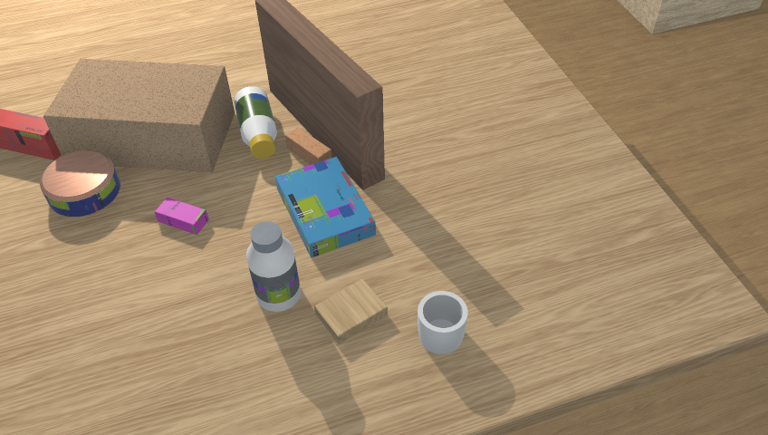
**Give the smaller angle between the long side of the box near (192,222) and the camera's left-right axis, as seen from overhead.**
Around 23°

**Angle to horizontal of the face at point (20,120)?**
Around 0°

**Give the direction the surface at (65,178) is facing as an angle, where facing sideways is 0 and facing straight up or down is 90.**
Around 90°

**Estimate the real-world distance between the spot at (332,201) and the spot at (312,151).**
Around 3.5 in

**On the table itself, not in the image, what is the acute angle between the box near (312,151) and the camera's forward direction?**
Around 45°

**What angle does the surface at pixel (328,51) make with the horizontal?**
Around 0°

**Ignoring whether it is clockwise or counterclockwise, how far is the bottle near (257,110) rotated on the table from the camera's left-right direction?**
Around 74°

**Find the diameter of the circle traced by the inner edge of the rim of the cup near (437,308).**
Around 1.5 in

